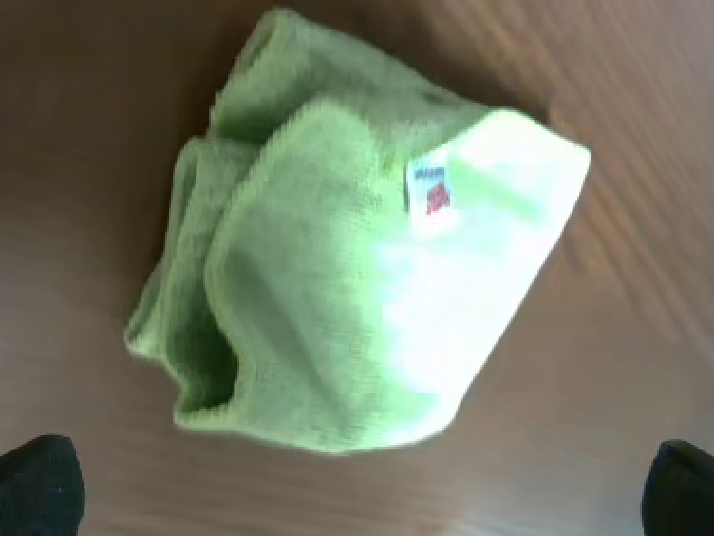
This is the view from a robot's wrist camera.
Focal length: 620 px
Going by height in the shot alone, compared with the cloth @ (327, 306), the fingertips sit lower.
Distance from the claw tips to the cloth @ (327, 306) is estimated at 10 centimetres.
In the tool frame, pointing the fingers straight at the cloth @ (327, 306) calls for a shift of 1 centimetre to the left and 3 centimetres down.
